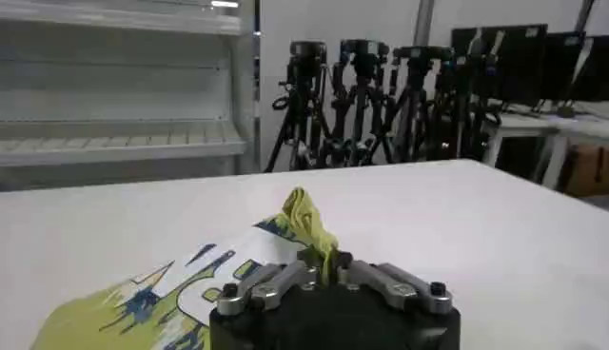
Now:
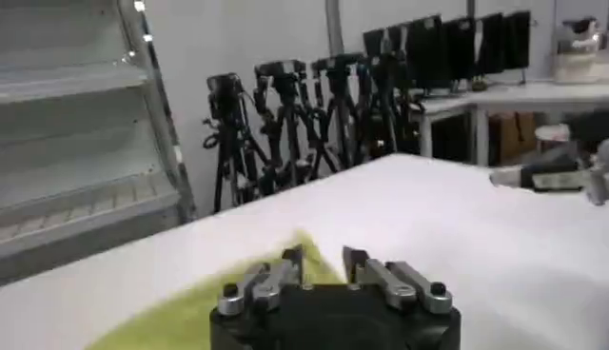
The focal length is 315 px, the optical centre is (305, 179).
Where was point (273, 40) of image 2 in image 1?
[361, 17]
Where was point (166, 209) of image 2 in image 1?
[225, 157]
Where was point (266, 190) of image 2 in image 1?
[321, 163]
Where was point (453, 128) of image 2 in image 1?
[522, 150]
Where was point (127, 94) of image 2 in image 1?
[217, 42]
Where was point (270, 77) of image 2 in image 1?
[352, 54]
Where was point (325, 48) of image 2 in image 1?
[410, 37]
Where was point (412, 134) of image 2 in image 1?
[480, 145]
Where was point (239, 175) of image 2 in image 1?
[300, 142]
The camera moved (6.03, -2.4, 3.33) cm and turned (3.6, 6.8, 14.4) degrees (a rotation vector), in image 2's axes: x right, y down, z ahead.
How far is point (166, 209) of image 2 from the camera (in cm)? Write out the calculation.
Same point in image 1: (225, 157)
Lens distortion: small
Corrected for the turn = (225, 157) rotated by (-3.6, -6.8, -14.4) degrees = (184, 202)
Disparity in x = 184 - 166 = 18 px
Pixels from centre = 184 - 305 = -121 px
Depth = (focal length · move right - pixels from centre · move ahead) / disparity = (315 · 6.03 - (-121) · 3.33) / 18 = (1899.45 - (-402.93)) / 18 = 2302.38 / 18 = 127.9 cm
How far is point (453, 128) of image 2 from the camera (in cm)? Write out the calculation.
Same point in image 1: (522, 150)
Lens distortion: small
Corrected for the turn = (522, 150) rotated by (-3.6, -6.8, -14.4) degrees = (459, 126)
Disparity in x = 459 - 453 = 6 px, too small to triangulate
Depth ≈ 194.1 cm
